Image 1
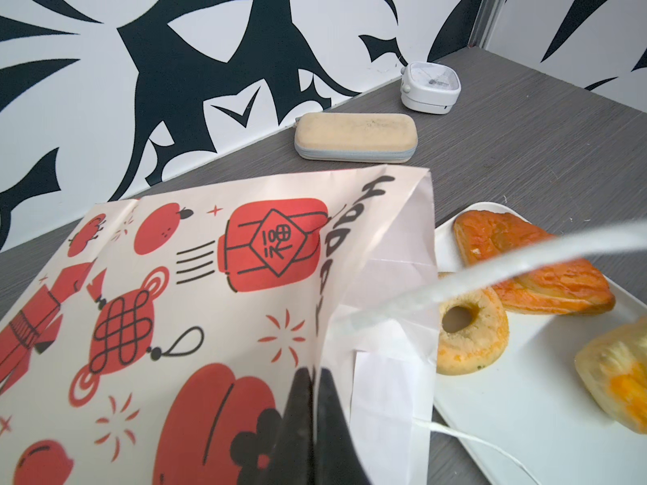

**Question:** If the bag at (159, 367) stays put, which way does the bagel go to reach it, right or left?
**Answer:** left

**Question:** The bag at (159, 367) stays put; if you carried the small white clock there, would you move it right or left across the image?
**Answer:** left

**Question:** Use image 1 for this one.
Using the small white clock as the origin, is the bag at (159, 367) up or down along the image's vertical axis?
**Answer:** down

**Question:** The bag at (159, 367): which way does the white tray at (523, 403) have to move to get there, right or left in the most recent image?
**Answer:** left

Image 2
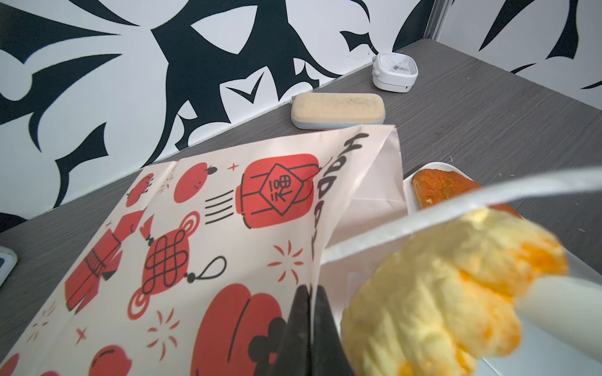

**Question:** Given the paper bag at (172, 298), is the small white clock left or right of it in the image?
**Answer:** right

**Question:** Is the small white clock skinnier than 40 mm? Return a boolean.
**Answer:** false

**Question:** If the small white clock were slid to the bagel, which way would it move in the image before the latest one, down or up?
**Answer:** down

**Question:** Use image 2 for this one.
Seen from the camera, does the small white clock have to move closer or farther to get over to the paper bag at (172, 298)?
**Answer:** closer

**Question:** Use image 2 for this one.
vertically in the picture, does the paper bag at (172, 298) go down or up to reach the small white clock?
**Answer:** up

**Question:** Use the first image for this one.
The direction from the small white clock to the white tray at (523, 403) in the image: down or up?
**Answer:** down

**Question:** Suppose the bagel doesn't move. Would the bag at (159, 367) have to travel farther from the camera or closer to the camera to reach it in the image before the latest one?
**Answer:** farther

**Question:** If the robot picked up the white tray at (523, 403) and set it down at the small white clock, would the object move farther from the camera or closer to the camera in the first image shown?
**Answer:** farther

